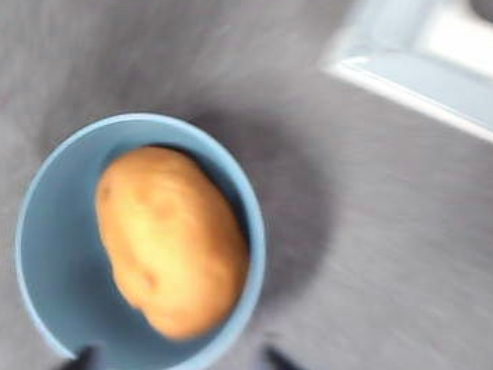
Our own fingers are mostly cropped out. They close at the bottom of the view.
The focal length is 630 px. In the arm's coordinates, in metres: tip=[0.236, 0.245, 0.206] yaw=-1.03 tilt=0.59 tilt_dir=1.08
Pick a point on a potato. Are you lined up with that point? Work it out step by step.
Potato: pixel (170, 244)
Going straight down, the gripper lands at: (304, 335)
Offset right in the image: about -0.048 m
Offset up in the image: about 0.039 m
Image right, in the arm's axes = (cos(yaw), sin(yaw)) = (cos(-1.03), sin(-1.03)) = (0.515, -0.857)
Image up, in the arm's axes = (-sin(yaw), cos(yaw)) = (0.857, 0.515)
Move = offset right * image right + offset up * image up = -0.048 * (0.515, -0.857) + 0.039 * (0.857, 0.515) = (0.009, 0.061) m
Target = tip + move = (0.236, 0.245) + (0.009, 0.061) = (0.245, 0.306) m
Distance to move = sqrt(0.009^2 + 0.061^2) = 0.062 m
Lined up (within 0.02 m)? 0.062 >= 0.02, so no
